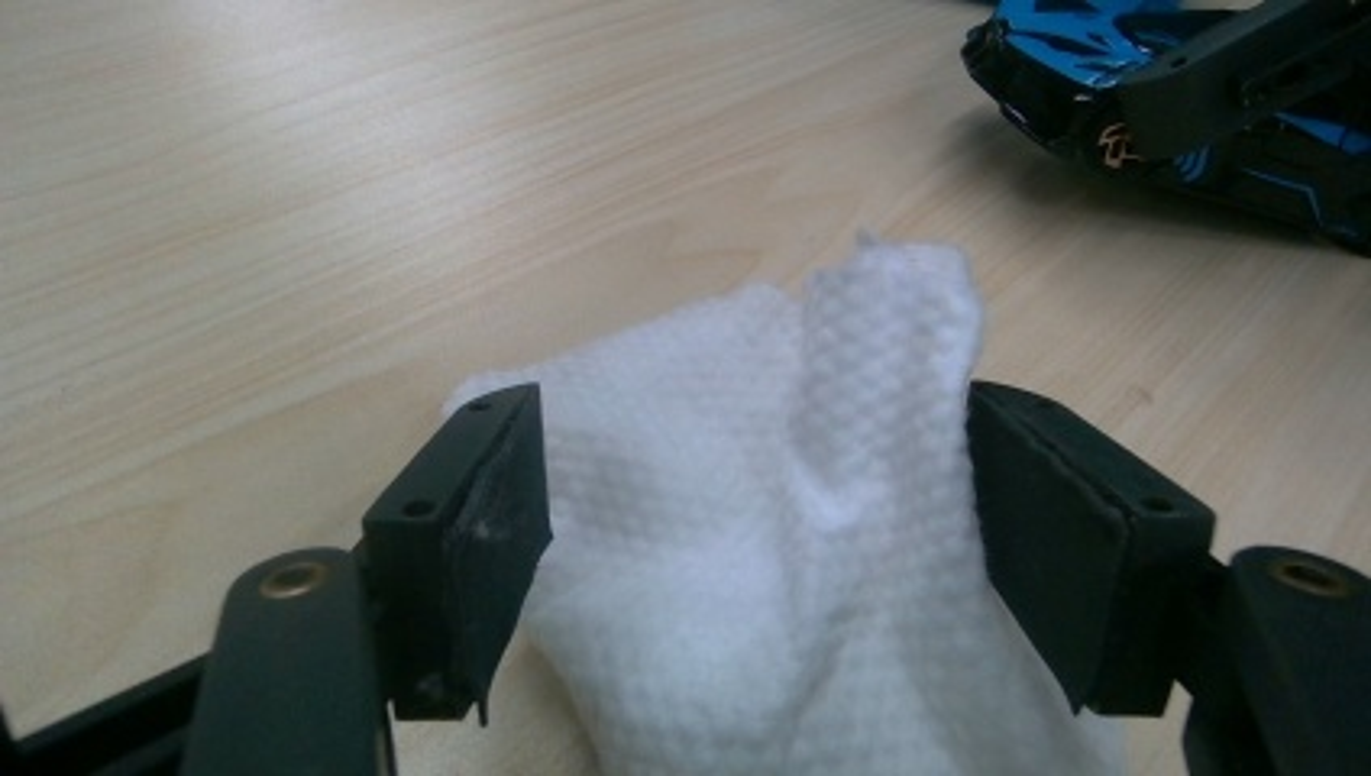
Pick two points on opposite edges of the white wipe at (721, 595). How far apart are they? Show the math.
Physical size ≈ 5.5 cm
Edges: (546, 652), (971, 515)
Size in the image = √((971 - 546)² + (652 - 515)²) = 447 px
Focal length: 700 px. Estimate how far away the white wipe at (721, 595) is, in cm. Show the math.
Distance = focal length · physical size / size in the image = 700 · 5.5 / 447 = 8.6 cm
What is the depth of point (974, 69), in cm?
19.5
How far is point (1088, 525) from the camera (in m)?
0.069
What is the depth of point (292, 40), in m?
0.227
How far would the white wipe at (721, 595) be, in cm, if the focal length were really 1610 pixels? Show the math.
Distance = focal length · physical size / size in the image = 1610 · 5.5 / 447 = 19.8 cm
